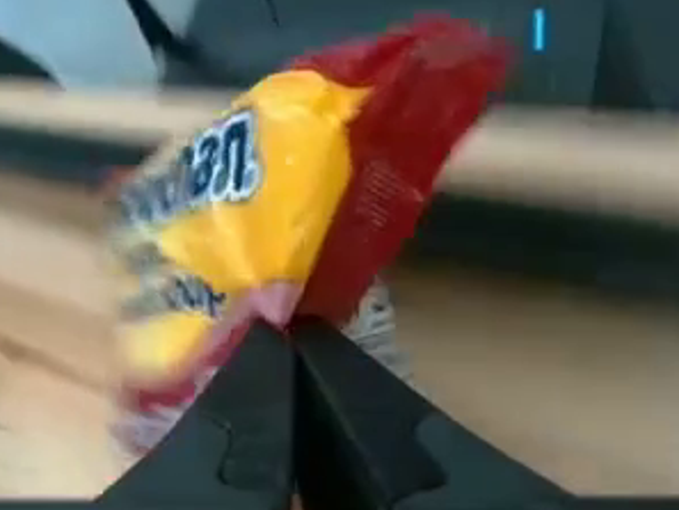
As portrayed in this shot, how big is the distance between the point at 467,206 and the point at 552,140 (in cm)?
2.5

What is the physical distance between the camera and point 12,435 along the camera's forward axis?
25.6cm

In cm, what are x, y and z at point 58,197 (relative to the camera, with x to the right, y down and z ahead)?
(-10.9, -2.2, 27.3)

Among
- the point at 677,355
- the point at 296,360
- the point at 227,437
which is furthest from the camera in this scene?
the point at 677,355

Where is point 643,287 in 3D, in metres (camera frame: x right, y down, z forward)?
(0.065, 0.007, 0.174)

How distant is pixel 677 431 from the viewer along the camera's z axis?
0.167 m

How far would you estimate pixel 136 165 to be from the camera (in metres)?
0.248

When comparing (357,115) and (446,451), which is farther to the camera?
(357,115)

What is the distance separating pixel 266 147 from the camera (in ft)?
0.359

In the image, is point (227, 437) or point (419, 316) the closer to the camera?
point (227, 437)

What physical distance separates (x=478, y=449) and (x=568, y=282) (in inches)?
4.76

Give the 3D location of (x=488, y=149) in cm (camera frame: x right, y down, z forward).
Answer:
(3.6, -2.6, 19.1)

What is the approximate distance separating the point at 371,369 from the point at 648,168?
0.362 feet

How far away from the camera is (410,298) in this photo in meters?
0.202

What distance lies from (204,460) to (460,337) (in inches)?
5.29

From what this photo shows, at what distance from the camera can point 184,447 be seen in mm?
66

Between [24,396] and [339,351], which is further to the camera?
[24,396]

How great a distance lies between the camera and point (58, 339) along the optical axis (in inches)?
10.11

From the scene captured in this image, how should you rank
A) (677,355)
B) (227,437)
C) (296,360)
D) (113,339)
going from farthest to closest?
(113,339) → (677,355) → (296,360) → (227,437)

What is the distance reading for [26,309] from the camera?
267 mm

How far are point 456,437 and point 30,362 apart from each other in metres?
0.226

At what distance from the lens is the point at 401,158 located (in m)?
0.108

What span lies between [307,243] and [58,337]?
184mm
